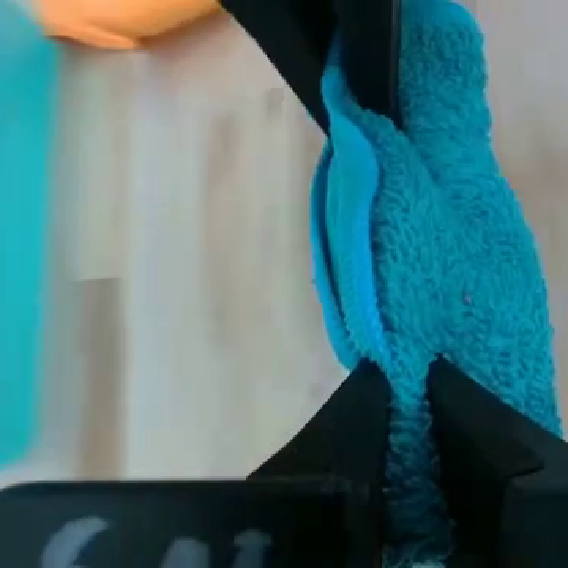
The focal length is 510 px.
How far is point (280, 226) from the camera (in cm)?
22.2
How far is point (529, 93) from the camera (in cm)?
19.8
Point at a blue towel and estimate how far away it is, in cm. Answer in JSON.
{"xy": [429, 278], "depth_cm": 10.1}
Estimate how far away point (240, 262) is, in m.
0.23
